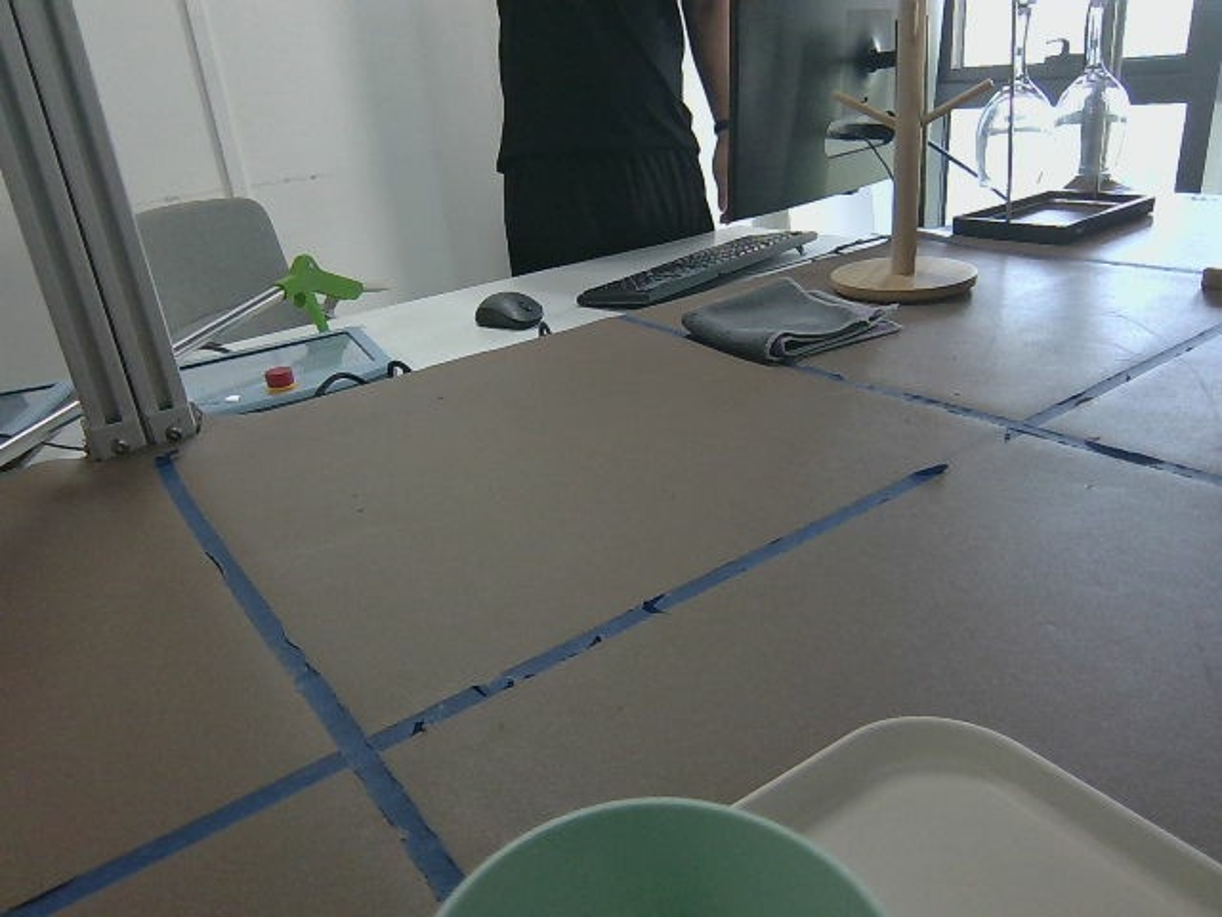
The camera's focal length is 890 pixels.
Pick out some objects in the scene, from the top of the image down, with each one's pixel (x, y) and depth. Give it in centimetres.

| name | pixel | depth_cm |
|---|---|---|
| glass wine decanter | [1091, 119] | 109.1 |
| computer monitor | [791, 144] | 108.5 |
| glass wine decanter | [1014, 146] | 104.1 |
| black tray | [1060, 216] | 99.6 |
| black computer keyboard | [665, 281] | 127.6 |
| black computer mouse | [512, 310] | 122.8 |
| gray cloth | [776, 321] | 70.6 |
| white plastic tray | [934, 816] | 25.3 |
| green cup | [659, 856] | 19.6 |

